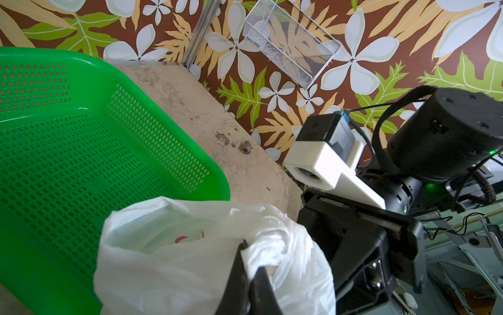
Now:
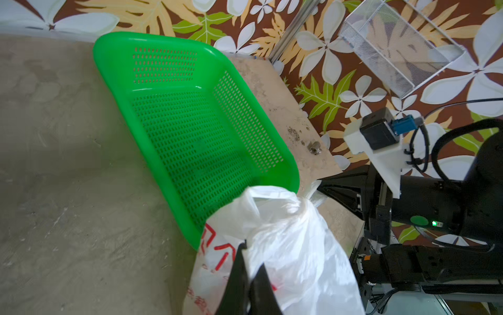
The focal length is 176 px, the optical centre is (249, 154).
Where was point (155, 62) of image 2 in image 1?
out of view
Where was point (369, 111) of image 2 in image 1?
[286, 103]
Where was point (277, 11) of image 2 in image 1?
[176, 12]
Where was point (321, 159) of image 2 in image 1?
[253, 156]
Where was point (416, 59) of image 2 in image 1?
[310, 54]
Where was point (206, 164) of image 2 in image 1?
[111, 205]
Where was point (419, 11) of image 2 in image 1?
[303, 12]
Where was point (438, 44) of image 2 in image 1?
[322, 40]
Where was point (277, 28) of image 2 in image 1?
[182, 30]
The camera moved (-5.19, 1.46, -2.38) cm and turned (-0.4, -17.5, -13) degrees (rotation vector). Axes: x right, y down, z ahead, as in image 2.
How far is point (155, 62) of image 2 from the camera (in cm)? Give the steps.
Same point in image 1: out of view, so can't triangulate
Depth by eye ≈ 35.1 cm
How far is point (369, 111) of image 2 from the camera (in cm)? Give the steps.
Same point in image 1: (286, 103)
Lens distortion: small
Without the rotation = (286, 103) rotated by (0.4, 17.5, 13) degrees = (361, 112)
Parallax in x = 361 - 369 = -8 px, too small to triangulate
Depth by eye ≈ 64.2 cm
